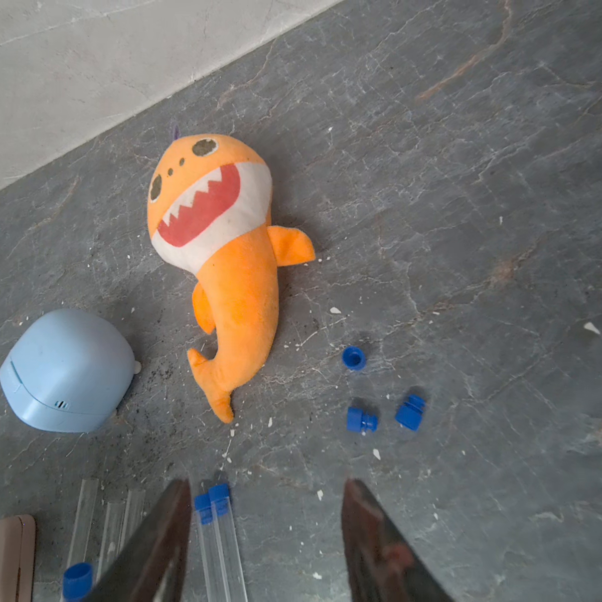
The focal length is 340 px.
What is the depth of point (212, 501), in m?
0.08
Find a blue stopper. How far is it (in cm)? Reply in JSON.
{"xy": [409, 417], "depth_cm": 22.6}
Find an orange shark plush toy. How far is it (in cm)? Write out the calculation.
Pixel: (214, 235)
Endpoints: (198, 135), (267, 357)
Apparent size = sqrt((267 - 198)**2 + (357 - 135)**2) = 232 px
Real size ~ 18.0 cm
Distance = focal length * real size / apparent size = 340 * 18.0 / 232 = 26.4 cm
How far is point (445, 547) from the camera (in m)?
0.21
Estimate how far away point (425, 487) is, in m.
0.22
